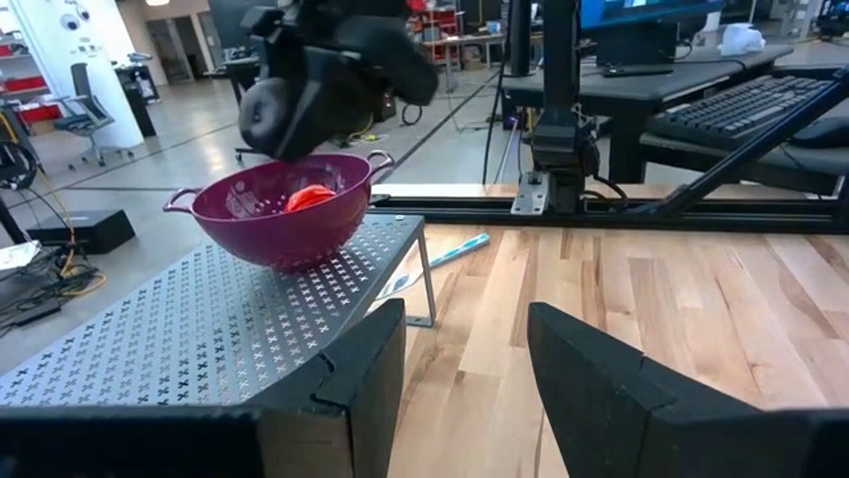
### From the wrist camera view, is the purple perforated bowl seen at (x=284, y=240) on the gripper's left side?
Yes.

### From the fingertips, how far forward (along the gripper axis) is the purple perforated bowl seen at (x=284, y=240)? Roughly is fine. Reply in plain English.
Ignoring sideways offset, the purple perforated bowl seen at (x=284, y=240) is ahead of the fingertips along the gripper's pointing direction by 21cm.

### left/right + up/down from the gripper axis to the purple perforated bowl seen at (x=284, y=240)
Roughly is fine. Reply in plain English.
To center the purple perforated bowl seen at (x=284, y=240) on the tool axis, the gripper moves 12cm left and 5cm down.

